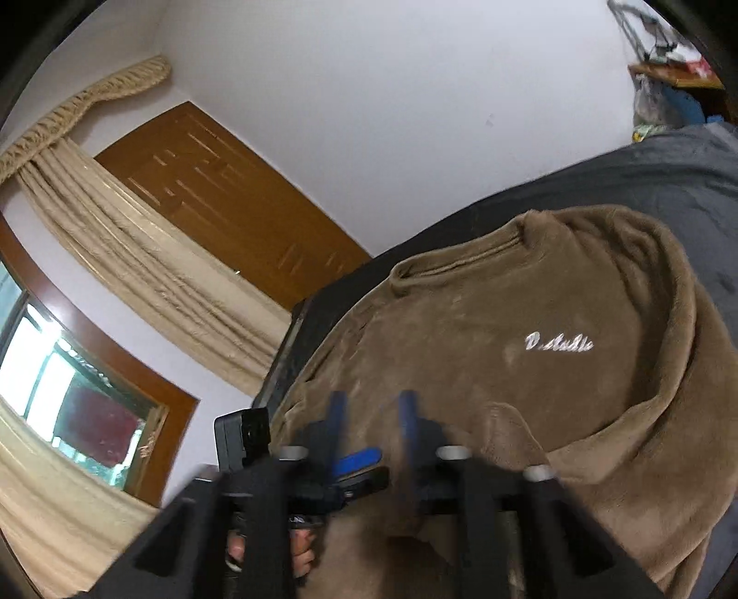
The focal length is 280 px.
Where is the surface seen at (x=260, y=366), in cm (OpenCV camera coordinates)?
(-45.8, 18.7, 107.8)

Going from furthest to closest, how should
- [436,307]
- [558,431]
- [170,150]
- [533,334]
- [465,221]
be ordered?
1. [170,150]
2. [465,221]
3. [436,307]
4. [533,334]
5. [558,431]

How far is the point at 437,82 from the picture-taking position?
3.189 ft

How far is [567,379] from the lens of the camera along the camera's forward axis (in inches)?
7.56

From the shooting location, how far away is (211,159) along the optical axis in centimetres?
123.7

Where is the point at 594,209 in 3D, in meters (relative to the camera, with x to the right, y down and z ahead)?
(0.237, -0.119, 0.223)

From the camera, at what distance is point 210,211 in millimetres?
1197

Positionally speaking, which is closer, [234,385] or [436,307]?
[436,307]

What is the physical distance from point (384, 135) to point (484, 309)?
53.28 inches

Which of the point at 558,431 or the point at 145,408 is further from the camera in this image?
the point at 145,408

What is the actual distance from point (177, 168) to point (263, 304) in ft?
3.046

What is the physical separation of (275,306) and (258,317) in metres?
0.126

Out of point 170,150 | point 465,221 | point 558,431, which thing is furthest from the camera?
point 170,150

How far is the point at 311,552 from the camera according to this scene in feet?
0.793

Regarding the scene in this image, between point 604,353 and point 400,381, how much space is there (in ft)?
0.732

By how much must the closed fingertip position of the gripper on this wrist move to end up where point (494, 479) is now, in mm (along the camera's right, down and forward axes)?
(33, 9, -62)

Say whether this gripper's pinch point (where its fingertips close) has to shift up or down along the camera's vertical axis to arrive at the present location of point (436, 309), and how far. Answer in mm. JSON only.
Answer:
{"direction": "up", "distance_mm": 49}

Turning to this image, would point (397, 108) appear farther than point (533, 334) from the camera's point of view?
Yes

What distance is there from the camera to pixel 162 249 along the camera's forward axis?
33.94 inches

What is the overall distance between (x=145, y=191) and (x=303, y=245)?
3.131ft

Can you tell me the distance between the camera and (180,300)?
90.5cm

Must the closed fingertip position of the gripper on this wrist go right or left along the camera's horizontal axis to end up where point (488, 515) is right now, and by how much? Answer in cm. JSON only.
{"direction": "right", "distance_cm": 2.6}

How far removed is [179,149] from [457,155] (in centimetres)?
151.5

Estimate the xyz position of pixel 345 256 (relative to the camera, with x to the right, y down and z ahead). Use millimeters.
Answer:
(-185, -405, 1785)

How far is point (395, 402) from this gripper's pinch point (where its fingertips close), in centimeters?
19.3

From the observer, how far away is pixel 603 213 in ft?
0.700

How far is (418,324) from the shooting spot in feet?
1.184
